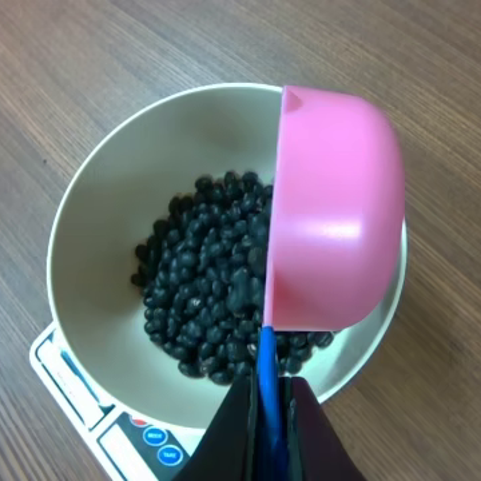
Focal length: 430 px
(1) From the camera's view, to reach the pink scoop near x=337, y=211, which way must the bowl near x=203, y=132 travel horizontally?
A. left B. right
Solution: B
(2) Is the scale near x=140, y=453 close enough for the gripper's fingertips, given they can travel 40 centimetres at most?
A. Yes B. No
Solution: A
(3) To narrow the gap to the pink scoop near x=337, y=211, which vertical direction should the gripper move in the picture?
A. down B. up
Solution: B
